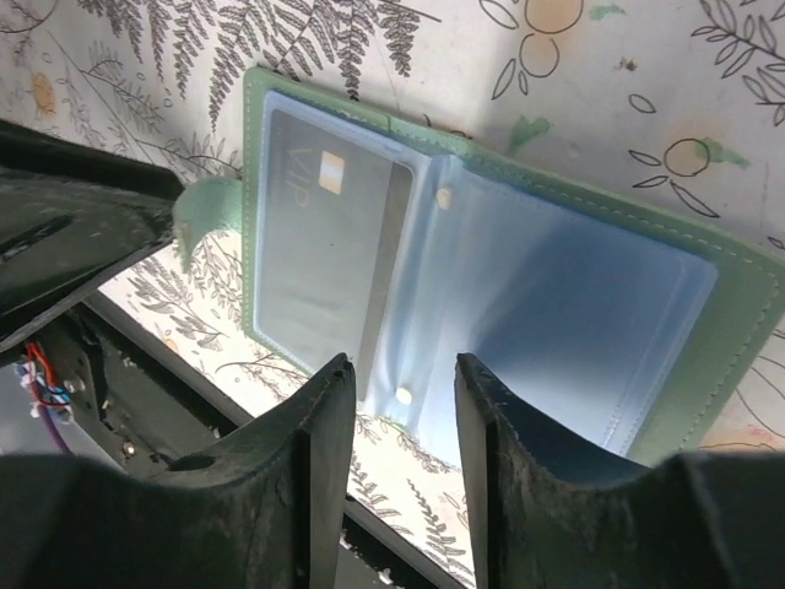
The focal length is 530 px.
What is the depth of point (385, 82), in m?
0.143
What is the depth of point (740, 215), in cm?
10.8
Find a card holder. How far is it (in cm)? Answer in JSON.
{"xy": [433, 252], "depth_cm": 14.4}
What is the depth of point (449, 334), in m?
0.152
